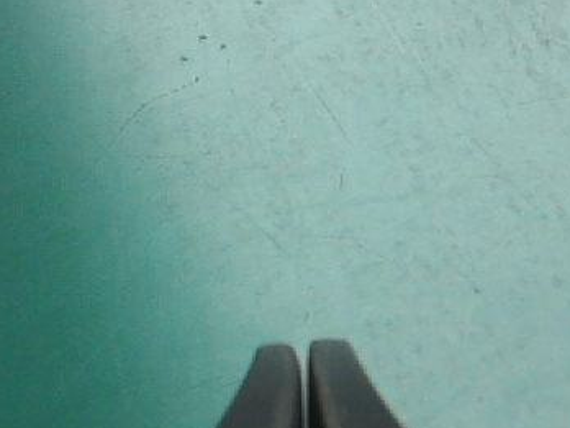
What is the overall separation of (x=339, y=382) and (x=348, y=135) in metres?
0.19

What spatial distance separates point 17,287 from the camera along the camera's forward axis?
0.27 m

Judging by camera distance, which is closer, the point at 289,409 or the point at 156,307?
the point at 289,409

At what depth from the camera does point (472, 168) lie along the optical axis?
0.892 feet

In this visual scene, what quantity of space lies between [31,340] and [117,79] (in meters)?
0.10

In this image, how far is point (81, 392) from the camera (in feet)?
0.81

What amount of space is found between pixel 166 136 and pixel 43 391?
97mm

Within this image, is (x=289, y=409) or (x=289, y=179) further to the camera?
(x=289, y=179)

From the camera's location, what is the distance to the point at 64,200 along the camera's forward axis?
0.925 ft

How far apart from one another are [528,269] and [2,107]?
0.650 feet

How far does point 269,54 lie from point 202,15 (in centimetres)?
3.5

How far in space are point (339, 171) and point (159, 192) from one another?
0.06m

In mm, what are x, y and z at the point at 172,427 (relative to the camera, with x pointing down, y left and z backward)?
(62, 33, -239)

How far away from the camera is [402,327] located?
24.7cm

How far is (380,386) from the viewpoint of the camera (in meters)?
0.24

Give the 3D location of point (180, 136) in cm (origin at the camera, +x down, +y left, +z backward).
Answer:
(-2.8, 3.7, -29.1)

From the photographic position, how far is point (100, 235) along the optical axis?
274mm

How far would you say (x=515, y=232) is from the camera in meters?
0.26

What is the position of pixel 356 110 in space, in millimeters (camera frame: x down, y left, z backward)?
(-37, -26, -289)

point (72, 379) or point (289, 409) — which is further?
point (72, 379)

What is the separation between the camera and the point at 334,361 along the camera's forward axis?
108 millimetres
